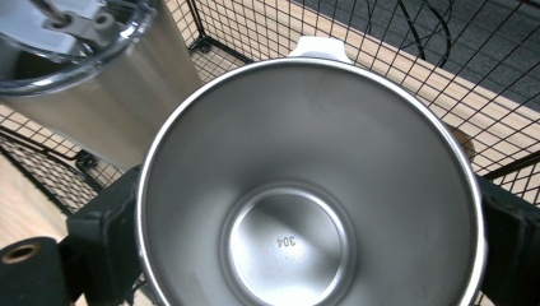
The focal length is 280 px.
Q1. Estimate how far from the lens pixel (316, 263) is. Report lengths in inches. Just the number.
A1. 4.1

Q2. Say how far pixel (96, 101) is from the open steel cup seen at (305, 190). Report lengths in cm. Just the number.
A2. 9.7

